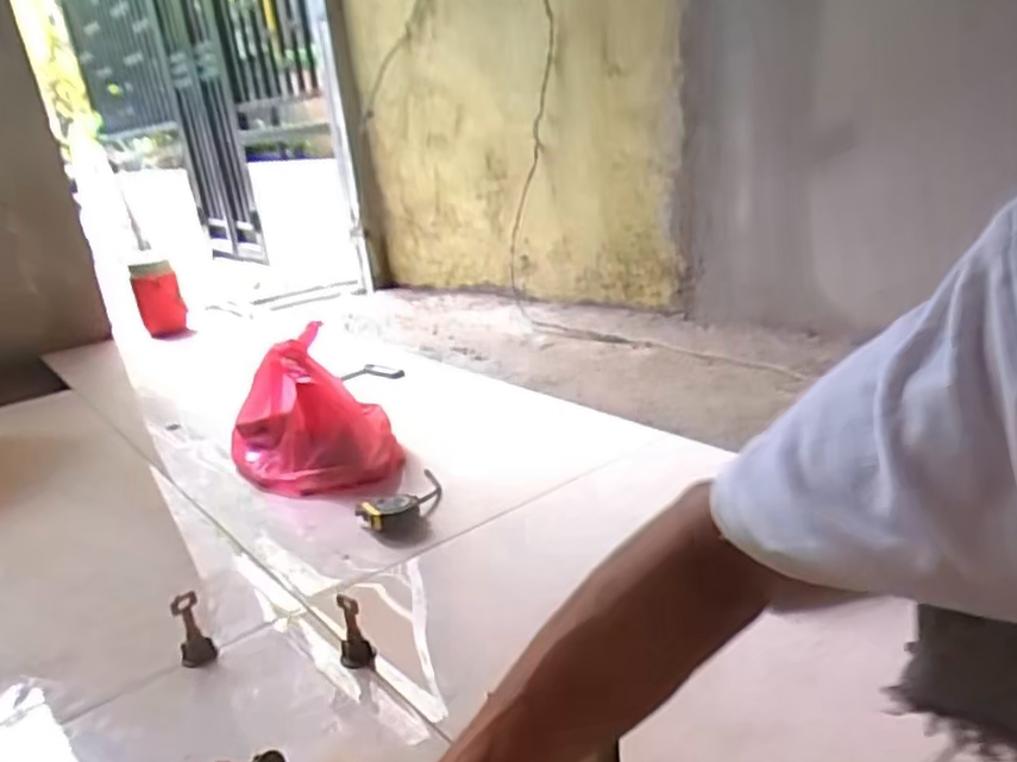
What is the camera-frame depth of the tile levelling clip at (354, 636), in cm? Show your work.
Edge pixels: (351, 597), (357, 669)
Actual span across the view: about 6.8 cm
Span in the image = sqrt((357 - 351)^2 + (669 - 597)^2) = 72 px
Focal length: about 760 px
Distance = focal length * actual span / span in the image = 760 * 6.8 / 72 = 71.8 cm
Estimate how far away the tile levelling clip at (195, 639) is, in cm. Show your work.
Edge pixels: (185, 591), (201, 666)
Actual span across the view: about 7.4 cm
Span in the image = sqrt((201 - 185)^2 + (666 - 591)^2) = 77 px
Distance = focal length * actual span / span in the image = 760 * 7.4 / 77 = 73.0 cm
